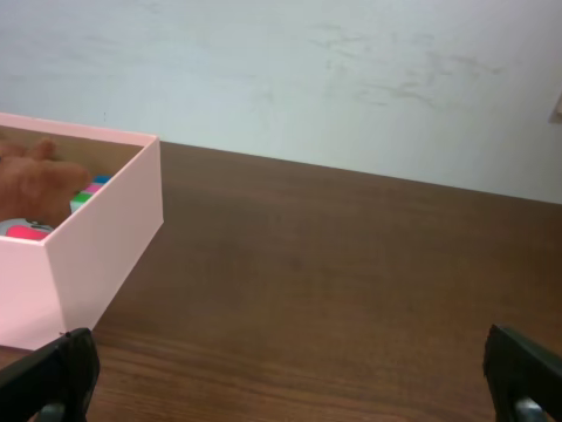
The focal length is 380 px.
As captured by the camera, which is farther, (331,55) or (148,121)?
(148,121)

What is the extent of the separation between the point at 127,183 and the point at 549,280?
1.515 ft

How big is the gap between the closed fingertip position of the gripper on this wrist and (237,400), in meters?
0.20

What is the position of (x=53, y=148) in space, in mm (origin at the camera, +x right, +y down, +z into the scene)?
(-221, -61, 366)

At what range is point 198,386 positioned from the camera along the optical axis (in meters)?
0.27

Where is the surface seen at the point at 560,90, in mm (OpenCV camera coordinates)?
(388, -167, 522)

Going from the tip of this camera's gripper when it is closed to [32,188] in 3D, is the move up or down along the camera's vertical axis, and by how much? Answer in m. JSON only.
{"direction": "up", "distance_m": 0.054}

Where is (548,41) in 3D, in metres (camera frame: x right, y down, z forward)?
(0.353, -0.223, 0.495)

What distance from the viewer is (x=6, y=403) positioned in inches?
2.57

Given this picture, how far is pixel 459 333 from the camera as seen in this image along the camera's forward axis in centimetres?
34.2

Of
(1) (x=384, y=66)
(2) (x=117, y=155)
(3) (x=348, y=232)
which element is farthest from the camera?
(1) (x=384, y=66)

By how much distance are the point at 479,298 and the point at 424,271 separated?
59mm

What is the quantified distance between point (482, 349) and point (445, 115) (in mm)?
358

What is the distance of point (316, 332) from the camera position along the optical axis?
1.061 feet

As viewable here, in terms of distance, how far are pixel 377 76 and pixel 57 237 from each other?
469 mm

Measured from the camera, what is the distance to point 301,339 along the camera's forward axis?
0.32m

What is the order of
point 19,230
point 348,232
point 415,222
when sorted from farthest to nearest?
point 415,222, point 348,232, point 19,230

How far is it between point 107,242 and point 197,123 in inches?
14.06

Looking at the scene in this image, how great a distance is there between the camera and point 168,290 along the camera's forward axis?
0.34 m

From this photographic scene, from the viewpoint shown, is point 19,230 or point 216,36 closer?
point 19,230

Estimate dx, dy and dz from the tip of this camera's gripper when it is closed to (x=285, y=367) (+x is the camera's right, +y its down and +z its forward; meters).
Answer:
(0.003, 0.085, 0.195)

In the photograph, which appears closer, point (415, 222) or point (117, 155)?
point (117, 155)

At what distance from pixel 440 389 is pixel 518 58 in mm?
454

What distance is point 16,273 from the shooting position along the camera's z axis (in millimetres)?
236

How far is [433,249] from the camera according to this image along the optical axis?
454mm

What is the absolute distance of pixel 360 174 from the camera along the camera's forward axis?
0.62 metres

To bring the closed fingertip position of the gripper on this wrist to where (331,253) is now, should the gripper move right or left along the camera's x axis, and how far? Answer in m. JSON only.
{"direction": "right", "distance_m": 0.057}
